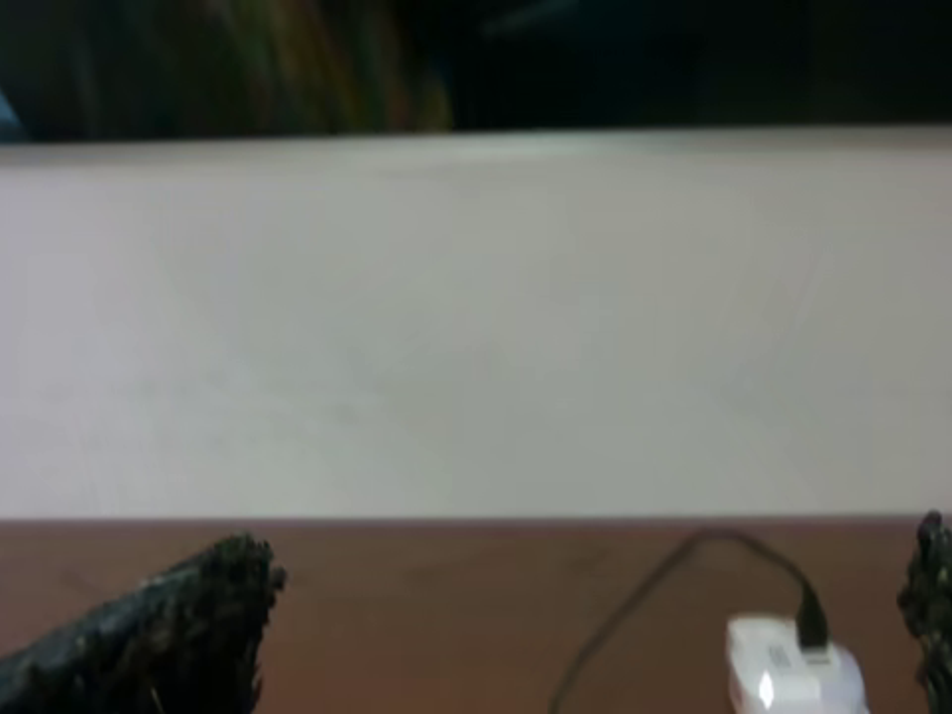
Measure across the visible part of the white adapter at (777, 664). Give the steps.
Real span ≈ 6.9 cm
Edges: (728, 664), (855, 664)
Span in the image = 855 - 728 = 127 px
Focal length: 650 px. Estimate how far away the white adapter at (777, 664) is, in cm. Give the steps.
Distance = focal length * real span / span in the image = 650 * 6.9 / 127 = 35.3 cm
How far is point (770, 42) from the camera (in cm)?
61.4
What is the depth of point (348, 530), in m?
0.625
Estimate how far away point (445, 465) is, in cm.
64.5
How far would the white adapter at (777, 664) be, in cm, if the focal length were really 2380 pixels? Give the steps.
Distance = focal length * real span / span in the image = 2380 * 6.9 / 127 = 129.3 cm
